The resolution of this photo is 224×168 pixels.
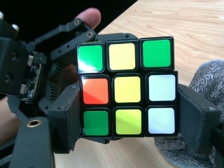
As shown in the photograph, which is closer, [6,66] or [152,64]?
[152,64]

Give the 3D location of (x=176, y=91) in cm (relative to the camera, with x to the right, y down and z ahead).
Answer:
(3.7, 0.4, 8.5)

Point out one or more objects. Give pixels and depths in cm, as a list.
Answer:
- cube (127, 87): 8.6 cm

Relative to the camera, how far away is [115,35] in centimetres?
11.3

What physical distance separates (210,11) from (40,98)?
1.179ft

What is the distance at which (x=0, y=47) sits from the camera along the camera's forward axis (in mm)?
121

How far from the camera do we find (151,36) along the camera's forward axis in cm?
35.5

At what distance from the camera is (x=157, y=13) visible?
0.409 meters

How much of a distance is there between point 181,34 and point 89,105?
294 mm

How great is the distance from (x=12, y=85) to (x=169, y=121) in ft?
0.422

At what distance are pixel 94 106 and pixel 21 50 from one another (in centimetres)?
9.7

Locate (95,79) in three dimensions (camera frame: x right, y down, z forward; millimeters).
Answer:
(-9, -3, 87)

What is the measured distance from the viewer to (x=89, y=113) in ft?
0.293

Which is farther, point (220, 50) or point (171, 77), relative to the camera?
point (220, 50)

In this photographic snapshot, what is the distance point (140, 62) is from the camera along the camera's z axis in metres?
0.084

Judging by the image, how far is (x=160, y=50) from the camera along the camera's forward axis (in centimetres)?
8.4

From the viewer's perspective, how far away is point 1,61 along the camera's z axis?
0.121 meters

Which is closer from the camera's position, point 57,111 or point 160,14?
point 57,111
